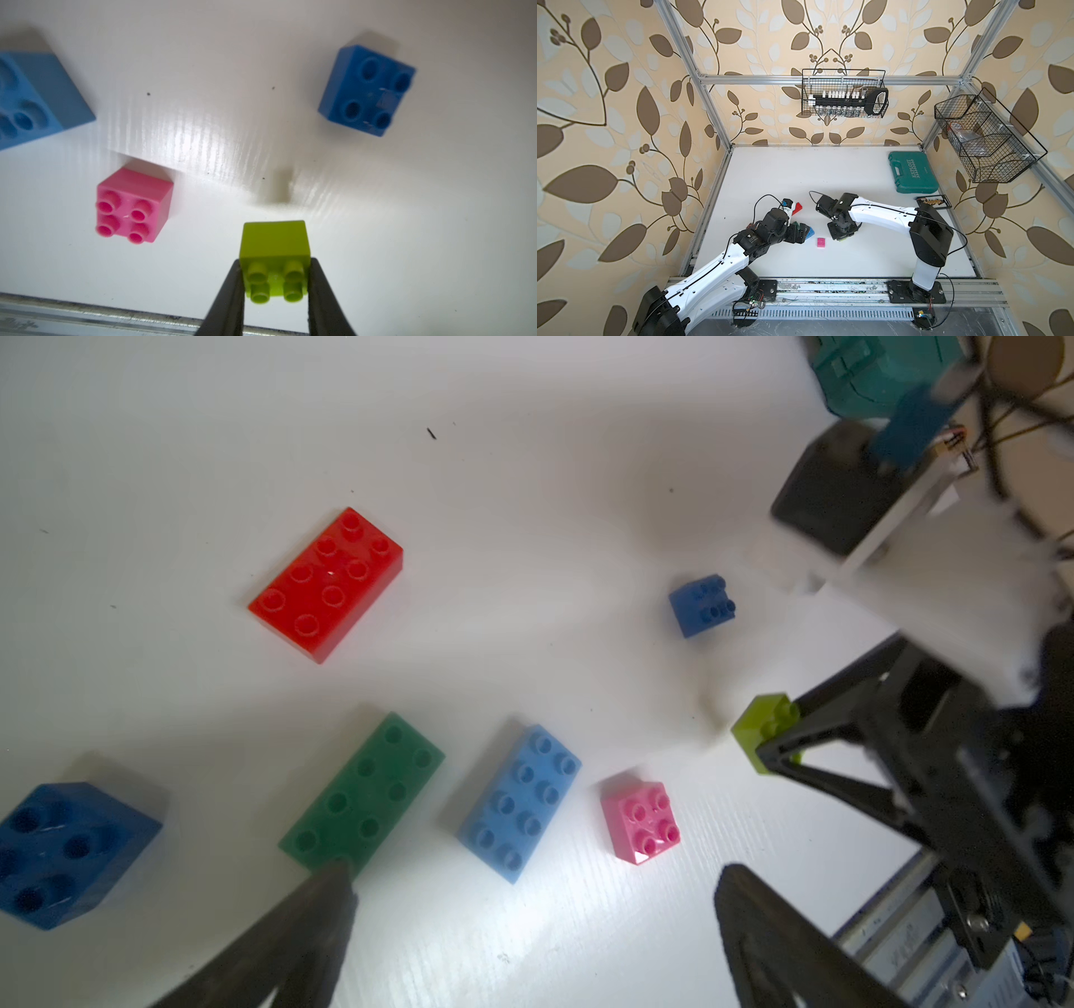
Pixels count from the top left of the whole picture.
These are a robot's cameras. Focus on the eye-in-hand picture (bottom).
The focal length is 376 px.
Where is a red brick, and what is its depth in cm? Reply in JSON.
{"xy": [326, 583], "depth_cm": 16.8}
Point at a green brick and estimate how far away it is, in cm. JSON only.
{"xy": [362, 795], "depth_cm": 15.5}
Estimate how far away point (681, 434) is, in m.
0.301
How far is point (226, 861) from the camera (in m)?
0.151
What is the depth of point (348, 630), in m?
0.183
